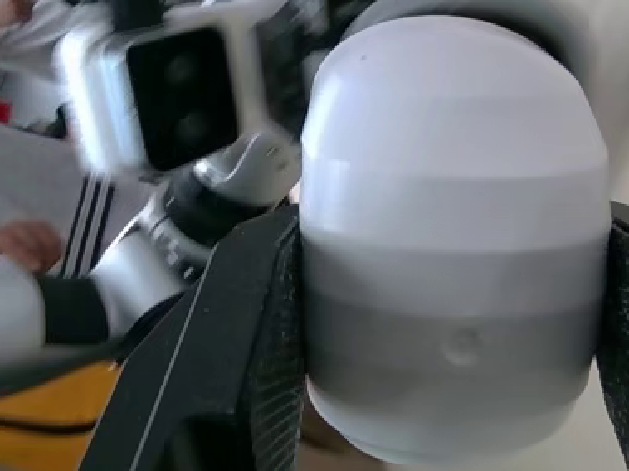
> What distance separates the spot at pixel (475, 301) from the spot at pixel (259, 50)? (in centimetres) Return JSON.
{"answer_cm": 12.4}
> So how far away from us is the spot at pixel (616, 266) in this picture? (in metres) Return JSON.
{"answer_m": 0.078}
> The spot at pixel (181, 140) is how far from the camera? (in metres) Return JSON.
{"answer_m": 0.179}
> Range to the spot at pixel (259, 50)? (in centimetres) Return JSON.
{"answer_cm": 18.0}
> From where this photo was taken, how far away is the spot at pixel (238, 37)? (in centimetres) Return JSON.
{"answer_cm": 17.6}
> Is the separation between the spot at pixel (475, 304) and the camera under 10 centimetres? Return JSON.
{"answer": true}
